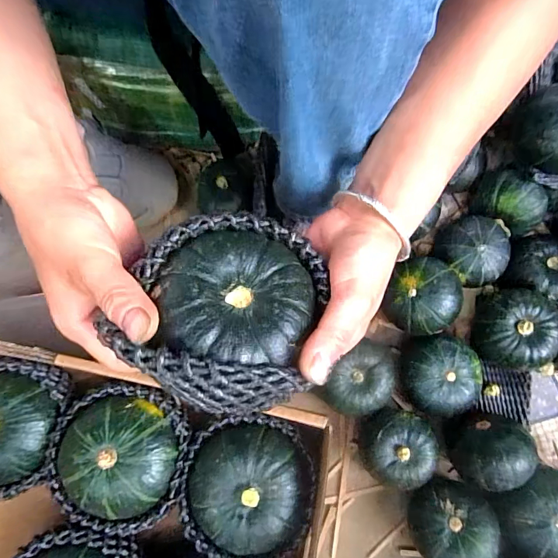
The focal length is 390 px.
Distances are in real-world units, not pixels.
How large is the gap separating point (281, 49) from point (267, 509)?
299 millimetres

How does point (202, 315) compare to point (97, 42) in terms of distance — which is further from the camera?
point (97, 42)

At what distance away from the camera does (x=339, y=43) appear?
0.550 ft

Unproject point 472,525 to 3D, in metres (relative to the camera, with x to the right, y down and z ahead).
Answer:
(0.199, 0.254, 0.367)

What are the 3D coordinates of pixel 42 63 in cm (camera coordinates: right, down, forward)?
(-14.9, -13.5, 26.8)

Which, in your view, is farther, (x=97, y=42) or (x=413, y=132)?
(x=97, y=42)

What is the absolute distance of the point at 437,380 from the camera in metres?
0.421

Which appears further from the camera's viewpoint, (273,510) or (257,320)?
(273,510)

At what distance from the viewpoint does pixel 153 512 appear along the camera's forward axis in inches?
12.22

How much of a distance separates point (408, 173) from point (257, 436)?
228mm

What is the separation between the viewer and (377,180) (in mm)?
259

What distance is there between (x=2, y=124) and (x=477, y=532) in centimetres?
51.3

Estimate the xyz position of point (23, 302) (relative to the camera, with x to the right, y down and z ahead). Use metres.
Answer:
(-0.278, 0.029, 0.443)

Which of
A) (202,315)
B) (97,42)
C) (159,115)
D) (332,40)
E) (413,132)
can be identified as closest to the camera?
(332,40)

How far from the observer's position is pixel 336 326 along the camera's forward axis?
0.215m

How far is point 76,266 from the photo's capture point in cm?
21.9

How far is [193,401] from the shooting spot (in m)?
0.214

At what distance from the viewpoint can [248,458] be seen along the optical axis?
0.299 m

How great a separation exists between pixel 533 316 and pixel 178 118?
48.2cm

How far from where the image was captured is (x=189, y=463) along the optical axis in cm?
31.9

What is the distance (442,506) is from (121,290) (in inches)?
15.35

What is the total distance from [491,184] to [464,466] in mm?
334

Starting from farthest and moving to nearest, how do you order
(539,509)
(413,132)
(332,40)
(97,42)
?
(97,42)
(539,509)
(413,132)
(332,40)
